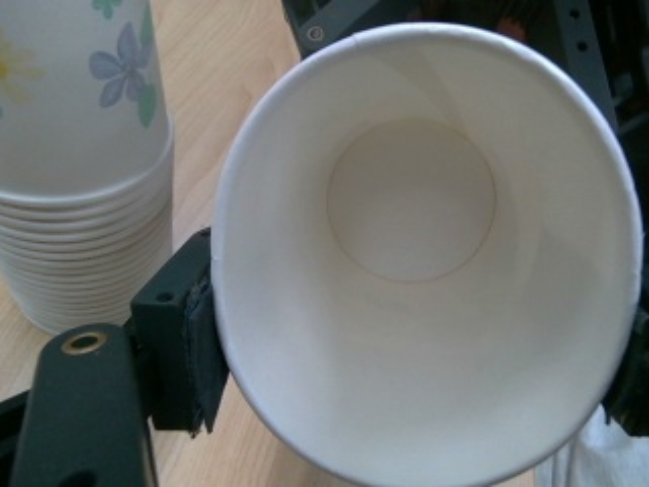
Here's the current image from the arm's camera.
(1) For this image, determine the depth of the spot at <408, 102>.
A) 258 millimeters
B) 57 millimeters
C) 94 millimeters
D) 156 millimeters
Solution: C
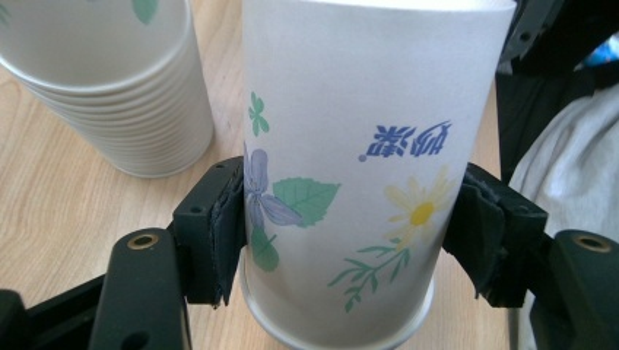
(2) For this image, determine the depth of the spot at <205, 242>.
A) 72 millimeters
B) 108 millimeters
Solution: A
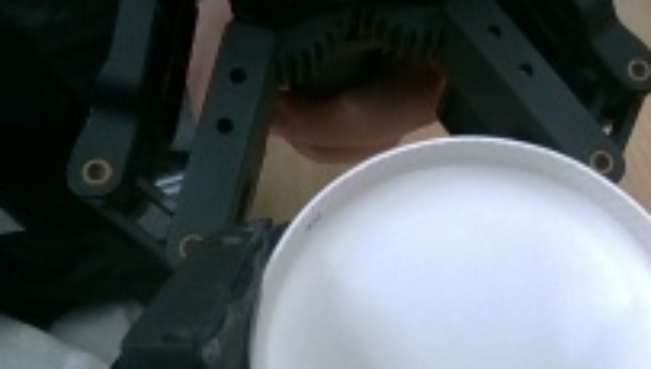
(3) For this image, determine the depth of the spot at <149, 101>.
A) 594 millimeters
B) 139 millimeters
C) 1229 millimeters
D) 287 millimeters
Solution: B
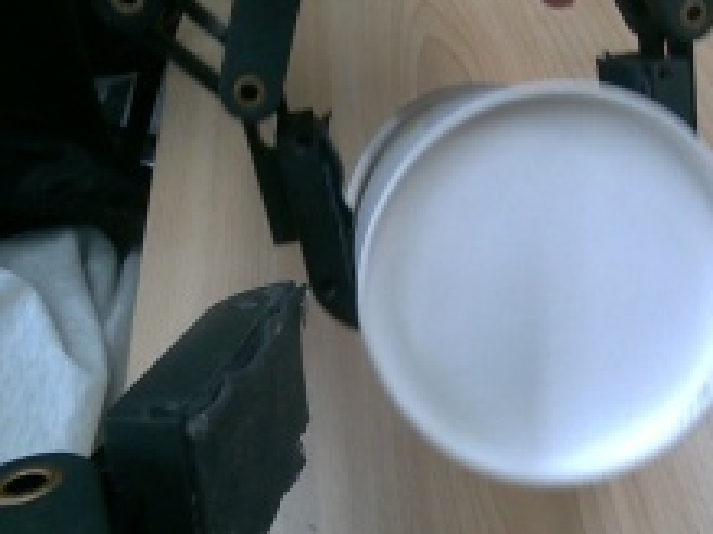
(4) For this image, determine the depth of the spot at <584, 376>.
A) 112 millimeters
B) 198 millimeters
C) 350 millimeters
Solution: A
